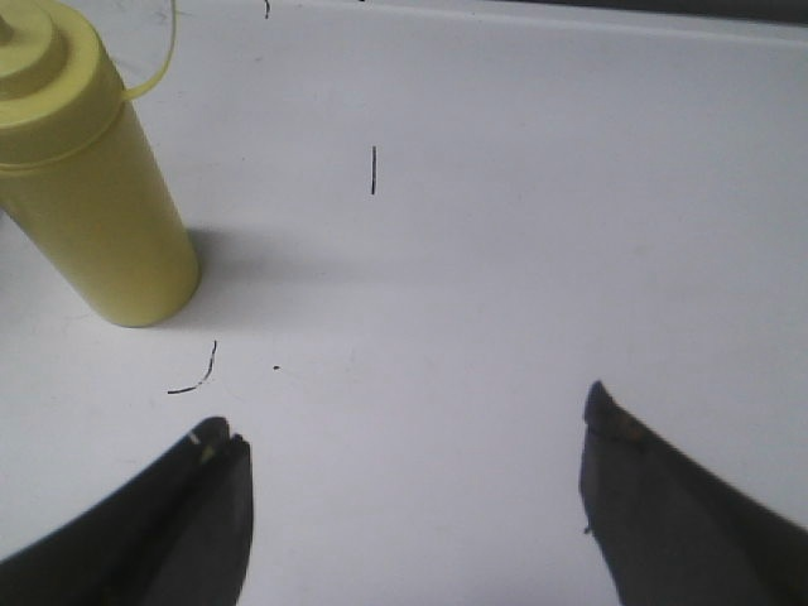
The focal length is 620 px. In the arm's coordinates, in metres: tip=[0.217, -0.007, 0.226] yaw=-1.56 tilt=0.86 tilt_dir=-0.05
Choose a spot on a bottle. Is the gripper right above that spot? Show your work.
Bottle: at (82, 186)
Spot straight below the gripper: (386, 563)
Gap right in the image ≈ -0.115 m
Gap up in the image ≈ 0.116 m
Image right, in the arm's axes = (cos(yaw), sin(yaw)) = (cos(-1.56), sin(-1.56)) = (0.011, -1.000)
Image up, in the arm's axes = (-sin(yaw), cos(yaw)) = (1.000, 0.011)
Move = gap right × image right + gap up × image up = -0.115 × (0.011, -1.000) + 0.116 × (1.000, 0.011) = (0.115, 0.116) m
New position = tip + move = (0.217, -0.007) + (0.115, 0.116) = (0.332, 0.109) m
Length of the move = √(0.115² + 0.116²) = 0.163 m
Lined up (within 0.02 m)? 0.163 ≥ 0.02, so no
